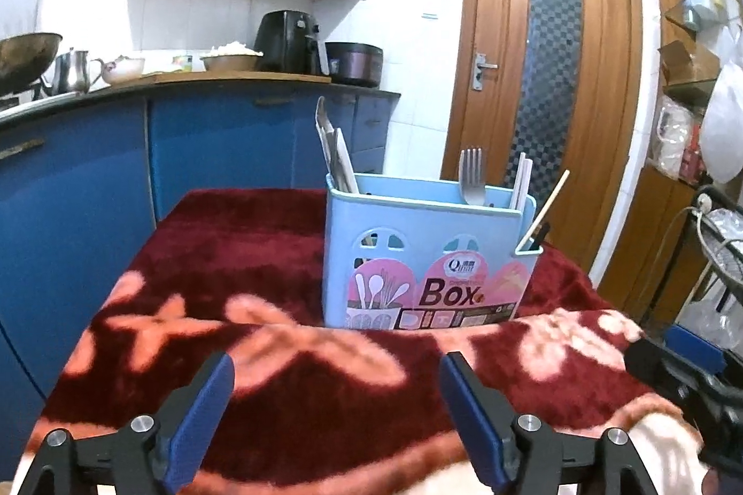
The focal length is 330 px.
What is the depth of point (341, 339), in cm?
24.2
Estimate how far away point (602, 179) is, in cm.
108.5
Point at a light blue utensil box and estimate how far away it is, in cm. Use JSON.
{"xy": [427, 255], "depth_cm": 23.0}
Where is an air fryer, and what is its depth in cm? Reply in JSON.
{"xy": [288, 41], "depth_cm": 95.4}
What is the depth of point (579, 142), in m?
1.084
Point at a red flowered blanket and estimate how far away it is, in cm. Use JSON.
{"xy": [267, 277], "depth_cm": 31.2}
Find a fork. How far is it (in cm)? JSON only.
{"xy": [471, 175], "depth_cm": 26.3}
